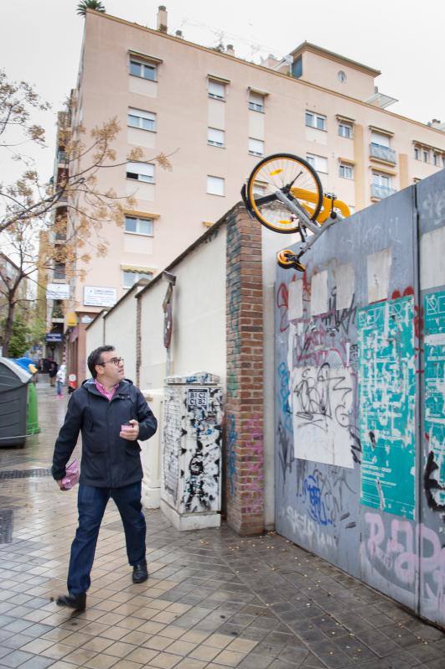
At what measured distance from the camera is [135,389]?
13.1ft

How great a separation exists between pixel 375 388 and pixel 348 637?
5.27 ft

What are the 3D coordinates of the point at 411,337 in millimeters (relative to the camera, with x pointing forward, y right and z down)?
(3408, 1248, 20)

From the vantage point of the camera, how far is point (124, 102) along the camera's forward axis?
2600cm

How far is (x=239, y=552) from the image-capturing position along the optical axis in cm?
463

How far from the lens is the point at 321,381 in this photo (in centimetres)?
445

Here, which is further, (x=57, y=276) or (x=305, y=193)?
(x=57, y=276)

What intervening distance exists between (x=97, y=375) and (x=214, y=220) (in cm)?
2523

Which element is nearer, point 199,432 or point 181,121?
point 199,432

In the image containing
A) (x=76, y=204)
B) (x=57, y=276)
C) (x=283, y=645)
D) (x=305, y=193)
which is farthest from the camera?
(x=57, y=276)

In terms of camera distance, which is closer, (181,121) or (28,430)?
(28,430)

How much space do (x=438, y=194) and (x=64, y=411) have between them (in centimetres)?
1786

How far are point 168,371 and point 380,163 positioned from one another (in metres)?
31.2

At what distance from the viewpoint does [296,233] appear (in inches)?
225

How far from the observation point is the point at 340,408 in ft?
13.7

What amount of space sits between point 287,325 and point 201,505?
81.3 inches

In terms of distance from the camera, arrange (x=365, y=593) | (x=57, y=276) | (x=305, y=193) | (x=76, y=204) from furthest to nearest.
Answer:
1. (x=57, y=276)
2. (x=76, y=204)
3. (x=305, y=193)
4. (x=365, y=593)

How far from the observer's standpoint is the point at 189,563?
438 cm

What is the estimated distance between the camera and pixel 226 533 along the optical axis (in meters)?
5.20

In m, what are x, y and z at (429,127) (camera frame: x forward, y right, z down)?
(37.81, 15.19, -15.16)

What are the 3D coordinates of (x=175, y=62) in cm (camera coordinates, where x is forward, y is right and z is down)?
(2763, -252, -1458)

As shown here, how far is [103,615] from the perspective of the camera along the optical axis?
345 cm

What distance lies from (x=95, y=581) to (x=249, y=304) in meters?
2.87
